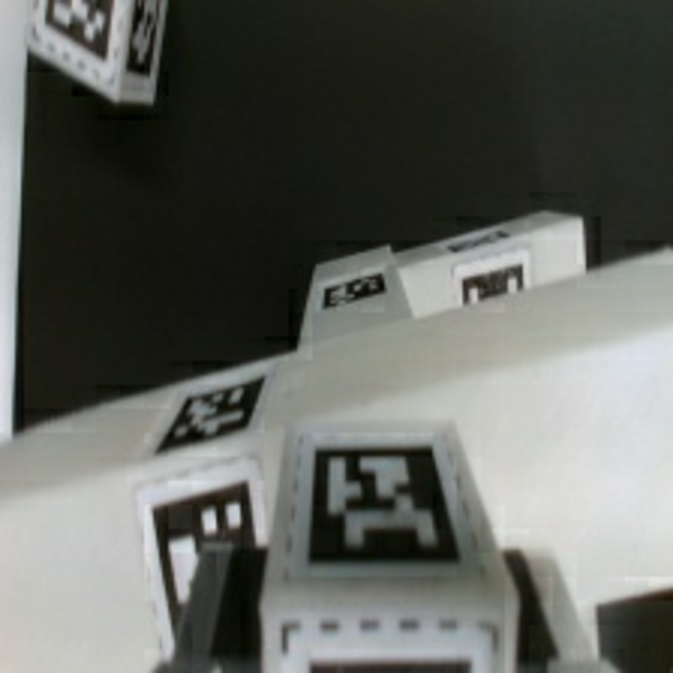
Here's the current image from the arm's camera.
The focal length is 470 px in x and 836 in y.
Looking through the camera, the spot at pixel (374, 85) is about 18cm away.
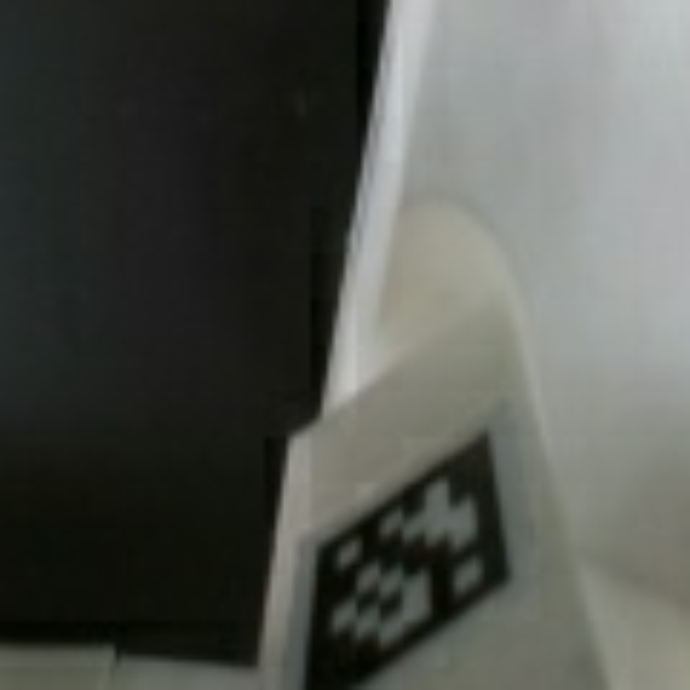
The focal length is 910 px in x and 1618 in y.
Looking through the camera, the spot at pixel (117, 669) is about 17cm away.
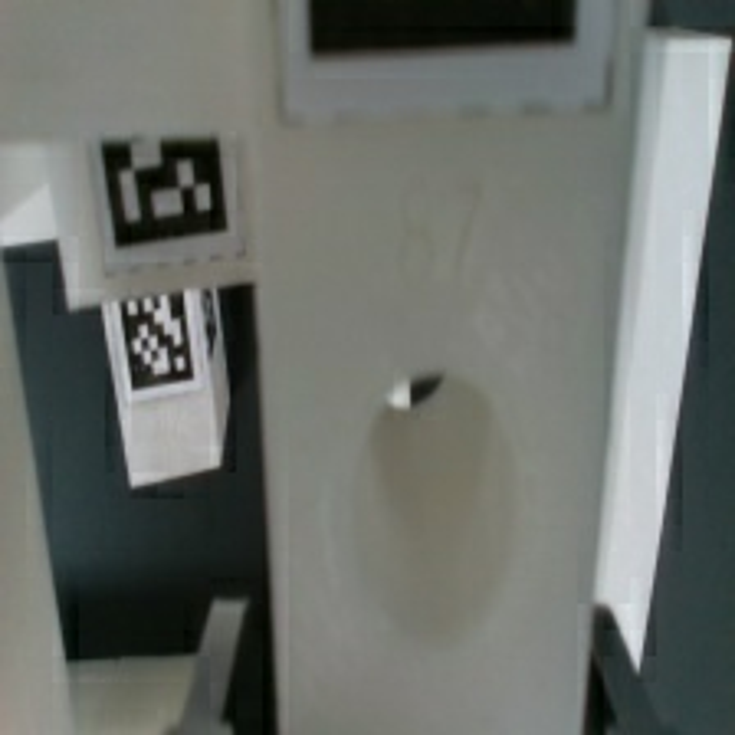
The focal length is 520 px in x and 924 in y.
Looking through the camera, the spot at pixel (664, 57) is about 16cm away.
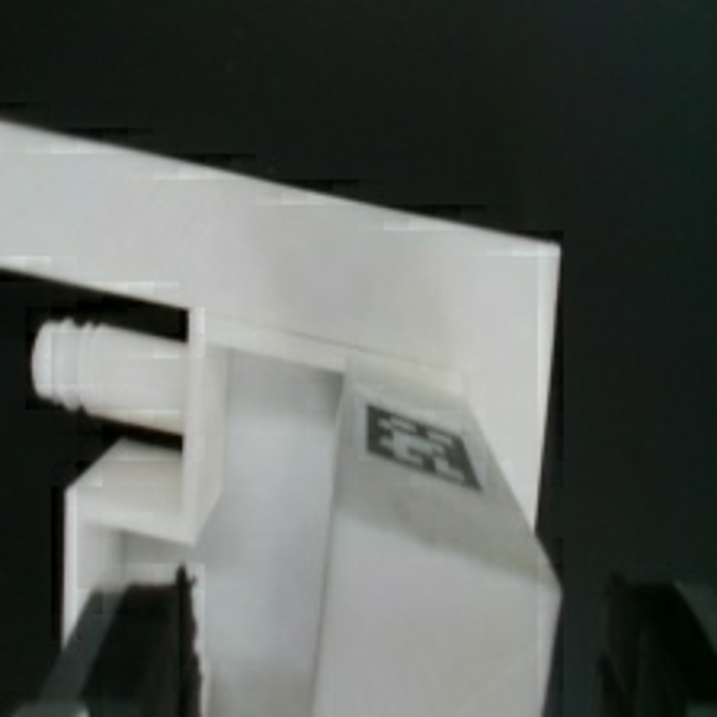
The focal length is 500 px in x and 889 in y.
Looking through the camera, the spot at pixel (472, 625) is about 7cm away.
